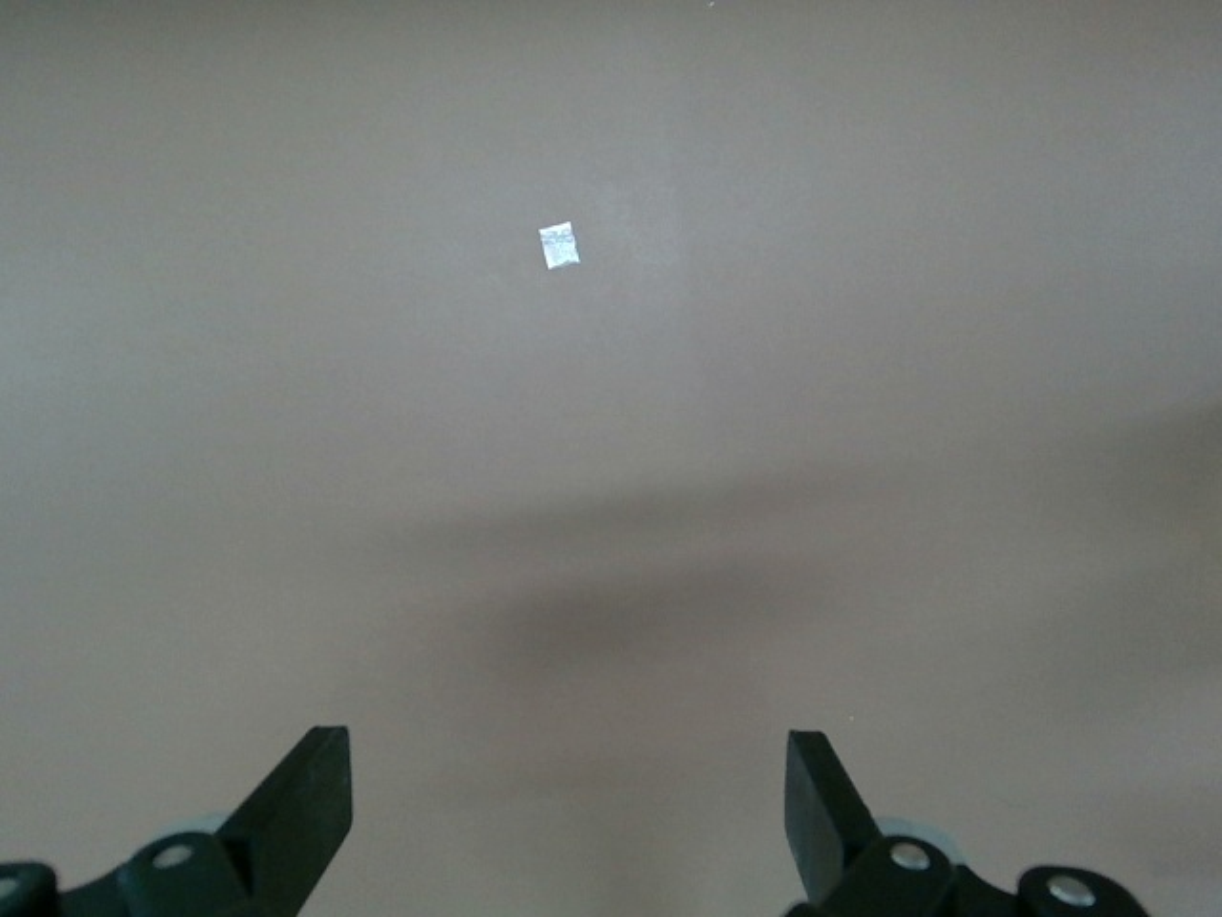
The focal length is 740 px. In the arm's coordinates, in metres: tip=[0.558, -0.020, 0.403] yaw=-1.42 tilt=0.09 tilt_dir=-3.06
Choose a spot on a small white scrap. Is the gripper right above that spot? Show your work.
Small white scrap: at (560, 247)
Where the gripper would land: (606, 451)
Gap right in the picture ≈ -0.030 m
Gap up in the picture ≈ 0.152 m
Picture right, in the arm's axes = (cos(yaw), sin(yaw)) = (cos(-1.42), sin(-1.42)) = (0.150, -0.989)
Picture up, in the arm's axes = (-sin(yaw), cos(yaw)) = (0.989, 0.150)
Move = gap right · picture right + gap up · picture up = -0.030 · (0.150, -0.989) + 0.152 · (0.989, 0.150) = (0.146, 0.052) m
New position = tip + move = (0.558, -0.020) + (0.146, 0.052) = (0.704, 0.032) m
Length of the move = √(0.146² + 0.052²) = 0.155 m
Lined up (within 0.02 m)? 0.155 ≥ 0.02, so no
